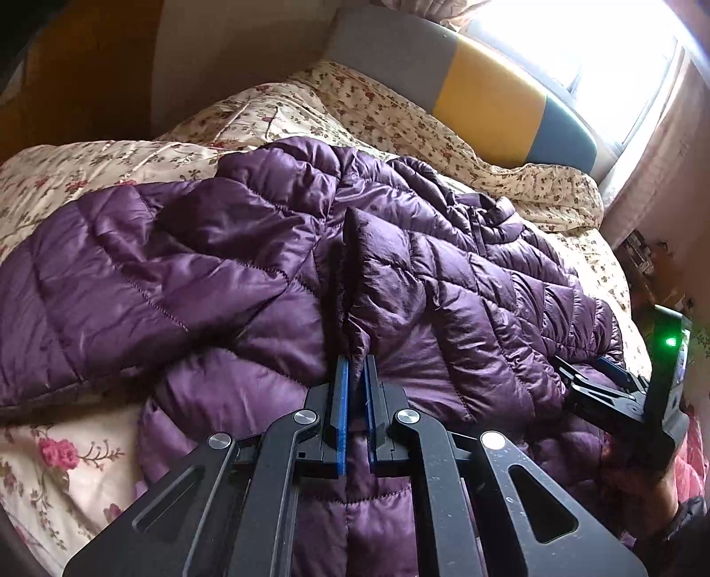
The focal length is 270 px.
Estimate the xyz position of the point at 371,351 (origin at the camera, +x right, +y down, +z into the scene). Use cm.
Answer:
(0.8, 2.5, 12.0)

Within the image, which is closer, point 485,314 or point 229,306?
point 229,306

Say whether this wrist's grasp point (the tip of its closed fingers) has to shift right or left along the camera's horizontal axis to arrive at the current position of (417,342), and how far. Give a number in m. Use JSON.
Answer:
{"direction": "right", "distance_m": 0.031}

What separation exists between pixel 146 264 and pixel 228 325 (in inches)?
2.43

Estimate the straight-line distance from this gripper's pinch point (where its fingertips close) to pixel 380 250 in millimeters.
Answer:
60

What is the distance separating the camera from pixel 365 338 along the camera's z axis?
11.8 cm

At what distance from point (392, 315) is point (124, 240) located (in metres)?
0.164

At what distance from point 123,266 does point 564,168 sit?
1216 mm

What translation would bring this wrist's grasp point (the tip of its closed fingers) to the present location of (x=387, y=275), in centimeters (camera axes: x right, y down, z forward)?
(1.6, -4.5, 0.1)

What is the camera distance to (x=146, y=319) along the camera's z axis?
0.311 ft

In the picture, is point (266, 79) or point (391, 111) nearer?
point (391, 111)

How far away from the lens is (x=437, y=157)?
0.721 metres

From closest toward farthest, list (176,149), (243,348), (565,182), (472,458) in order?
(472,458)
(243,348)
(176,149)
(565,182)

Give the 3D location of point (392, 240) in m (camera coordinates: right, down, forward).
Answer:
(0.021, -0.031, 0.149)

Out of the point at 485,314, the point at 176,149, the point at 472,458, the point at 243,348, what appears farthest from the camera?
the point at 176,149

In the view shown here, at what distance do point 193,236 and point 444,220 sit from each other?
7.98 inches

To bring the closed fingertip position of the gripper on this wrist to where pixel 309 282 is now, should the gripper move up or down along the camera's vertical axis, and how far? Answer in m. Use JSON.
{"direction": "up", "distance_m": 0.042}

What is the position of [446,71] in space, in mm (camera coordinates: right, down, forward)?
(280, -685, 580)

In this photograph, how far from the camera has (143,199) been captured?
143 mm

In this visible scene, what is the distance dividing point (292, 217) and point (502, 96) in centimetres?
91.2

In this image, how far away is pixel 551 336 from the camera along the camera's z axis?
0.612 ft

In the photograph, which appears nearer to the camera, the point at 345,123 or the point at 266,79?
the point at 345,123

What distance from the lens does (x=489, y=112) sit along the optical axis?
0.649 metres

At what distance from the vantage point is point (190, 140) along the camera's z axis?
0.405m

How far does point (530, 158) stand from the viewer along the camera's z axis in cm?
73.1

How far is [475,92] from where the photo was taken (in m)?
0.612

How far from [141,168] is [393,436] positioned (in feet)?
1.004
